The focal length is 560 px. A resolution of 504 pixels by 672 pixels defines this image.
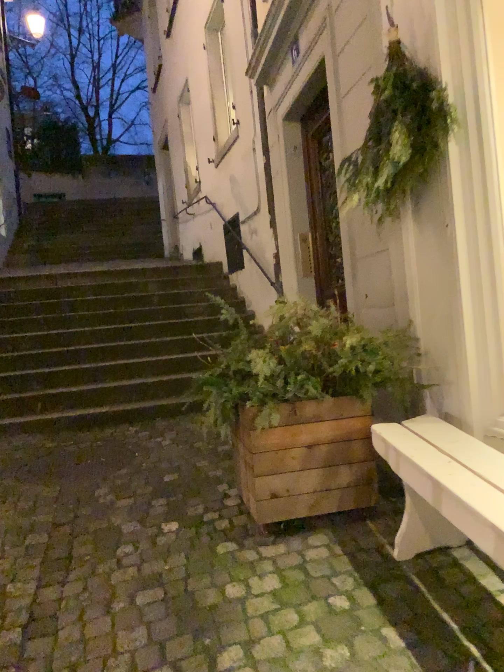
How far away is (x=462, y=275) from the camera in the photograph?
2027 millimetres

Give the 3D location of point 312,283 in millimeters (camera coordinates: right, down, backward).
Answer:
(446, -328, -4055)

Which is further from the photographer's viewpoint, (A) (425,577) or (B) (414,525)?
(B) (414,525)

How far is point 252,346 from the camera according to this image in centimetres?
248

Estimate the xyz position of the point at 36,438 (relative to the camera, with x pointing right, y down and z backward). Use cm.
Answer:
(-158, 81, -412)

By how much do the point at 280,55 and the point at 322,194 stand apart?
100 centimetres

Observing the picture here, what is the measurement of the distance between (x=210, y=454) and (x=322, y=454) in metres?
1.35

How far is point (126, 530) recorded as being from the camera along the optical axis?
8.39 feet

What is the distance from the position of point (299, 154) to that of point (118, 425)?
2502 mm

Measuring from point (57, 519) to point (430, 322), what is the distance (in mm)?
1992

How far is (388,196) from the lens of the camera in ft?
7.13

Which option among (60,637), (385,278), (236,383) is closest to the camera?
(60,637)

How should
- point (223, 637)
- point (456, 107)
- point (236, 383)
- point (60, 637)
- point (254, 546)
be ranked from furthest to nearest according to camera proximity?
point (236, 383)
point (254, 546)
point (456, 107)
point (60, 637)
point (223, 637)

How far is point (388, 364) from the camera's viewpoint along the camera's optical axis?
2285 mm

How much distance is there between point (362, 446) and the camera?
2336 millimetres

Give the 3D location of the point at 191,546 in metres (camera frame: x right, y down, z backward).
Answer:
(-0.25, 0.91, -2.33)

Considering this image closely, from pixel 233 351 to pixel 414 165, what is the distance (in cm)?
106

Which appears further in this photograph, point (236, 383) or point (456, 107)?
point (236, 383)

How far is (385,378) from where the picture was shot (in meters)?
2.27

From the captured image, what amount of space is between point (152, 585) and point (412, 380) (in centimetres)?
133

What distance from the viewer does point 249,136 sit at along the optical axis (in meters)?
4.96

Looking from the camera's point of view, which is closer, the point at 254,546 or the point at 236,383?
the point at 254,546

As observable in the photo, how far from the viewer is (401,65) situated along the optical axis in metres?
2.13
